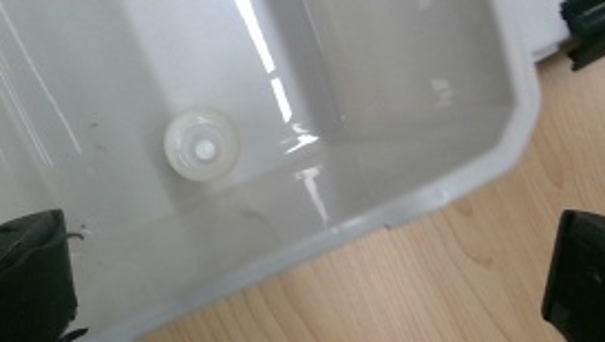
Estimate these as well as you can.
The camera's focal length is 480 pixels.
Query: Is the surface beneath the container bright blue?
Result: No, it is not.
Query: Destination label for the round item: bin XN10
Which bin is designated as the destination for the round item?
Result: Bin XN10
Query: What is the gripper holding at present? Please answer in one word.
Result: Nothing
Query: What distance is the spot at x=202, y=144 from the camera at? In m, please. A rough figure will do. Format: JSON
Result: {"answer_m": 0.24}
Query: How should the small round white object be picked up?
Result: Grasp it gently by its outer edge, keeping the fingers clear of the container walls.
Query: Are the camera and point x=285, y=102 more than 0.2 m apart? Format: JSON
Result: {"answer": true}
